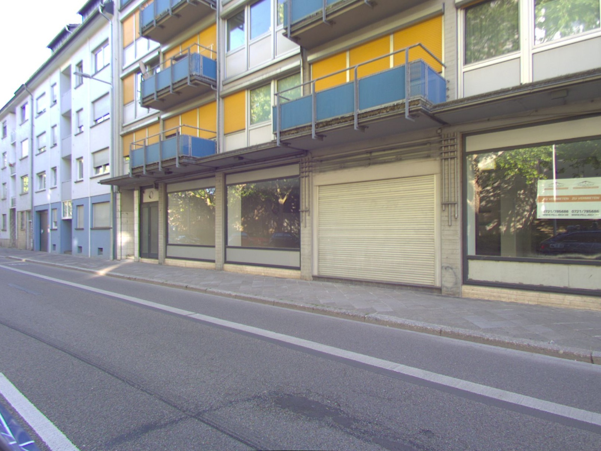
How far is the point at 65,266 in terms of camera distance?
17.4 meters

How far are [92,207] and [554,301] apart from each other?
21550 mm

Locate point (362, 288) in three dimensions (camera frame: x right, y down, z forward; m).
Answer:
(1.52, 1.49, 9.24)

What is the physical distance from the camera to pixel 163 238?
15654mm

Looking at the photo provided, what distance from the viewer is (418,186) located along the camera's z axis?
8.53 metres

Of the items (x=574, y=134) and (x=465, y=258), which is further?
(x=465, y=258)

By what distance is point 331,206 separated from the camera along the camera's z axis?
33.1 feet

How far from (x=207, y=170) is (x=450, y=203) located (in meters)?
8.78

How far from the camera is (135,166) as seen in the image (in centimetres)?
1440

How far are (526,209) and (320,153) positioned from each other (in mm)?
8518

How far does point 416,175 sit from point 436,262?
1.96 meters

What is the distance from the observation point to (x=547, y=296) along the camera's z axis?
693 cm

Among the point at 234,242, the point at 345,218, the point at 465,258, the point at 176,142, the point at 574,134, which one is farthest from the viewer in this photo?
the point at 234,242

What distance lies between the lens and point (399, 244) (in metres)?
8.83

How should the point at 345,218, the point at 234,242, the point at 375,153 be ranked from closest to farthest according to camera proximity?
1. the point at 375,153
2. the point at 345,218
3. the point at 234,242

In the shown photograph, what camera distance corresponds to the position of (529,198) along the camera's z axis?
13734mm

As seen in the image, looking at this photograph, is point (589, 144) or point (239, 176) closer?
point (589, 144)

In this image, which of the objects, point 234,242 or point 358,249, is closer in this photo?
point 358,249

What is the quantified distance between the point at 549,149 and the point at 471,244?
2307 mm

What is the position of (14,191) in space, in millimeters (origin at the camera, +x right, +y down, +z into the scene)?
(-26157, -3034, 33819)

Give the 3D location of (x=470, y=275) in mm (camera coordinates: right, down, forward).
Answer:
(3505, 1002, 7788)

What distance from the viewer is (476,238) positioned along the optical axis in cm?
831

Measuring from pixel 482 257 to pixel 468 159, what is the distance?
2.03m
